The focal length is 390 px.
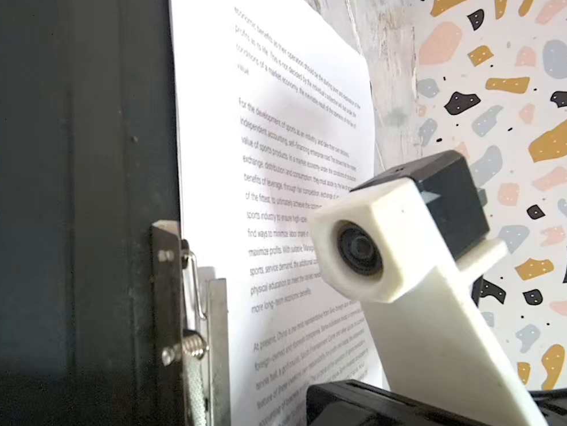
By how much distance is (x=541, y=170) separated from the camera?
0.644 meters

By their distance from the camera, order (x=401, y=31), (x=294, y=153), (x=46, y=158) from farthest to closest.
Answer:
1. (x=401, y=31)
2. (x=294, y=153)
3. (x=46, y=158)

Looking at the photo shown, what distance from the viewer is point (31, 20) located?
2.78 inches

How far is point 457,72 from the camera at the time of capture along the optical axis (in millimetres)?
679

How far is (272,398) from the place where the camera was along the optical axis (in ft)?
0.474

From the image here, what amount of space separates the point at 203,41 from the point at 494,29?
656mm

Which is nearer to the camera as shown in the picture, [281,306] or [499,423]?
[499,423]

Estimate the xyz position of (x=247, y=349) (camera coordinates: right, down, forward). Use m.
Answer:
(-0.013, 0.045, 0.133)

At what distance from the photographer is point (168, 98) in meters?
0.108

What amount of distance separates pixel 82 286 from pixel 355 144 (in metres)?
0.226

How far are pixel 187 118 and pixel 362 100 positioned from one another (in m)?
0.211

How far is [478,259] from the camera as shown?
0.131 metres

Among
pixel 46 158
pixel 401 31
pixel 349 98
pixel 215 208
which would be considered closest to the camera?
pixel 46 158

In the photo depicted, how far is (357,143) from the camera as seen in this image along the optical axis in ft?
0.917

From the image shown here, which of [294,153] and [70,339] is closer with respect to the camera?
[70,339]

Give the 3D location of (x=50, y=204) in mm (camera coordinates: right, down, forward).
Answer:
(-47, -2, 70)

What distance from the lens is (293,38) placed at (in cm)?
19.7

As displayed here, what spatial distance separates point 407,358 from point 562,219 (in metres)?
0.590

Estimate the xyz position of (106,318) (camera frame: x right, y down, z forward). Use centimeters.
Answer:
(-4.1, 2.3, 8.0)

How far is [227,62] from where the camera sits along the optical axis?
13.9cm

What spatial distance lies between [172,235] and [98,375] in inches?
1.51

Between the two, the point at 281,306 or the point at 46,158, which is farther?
the point at 281,306

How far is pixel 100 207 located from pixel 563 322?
71.1 centimetres
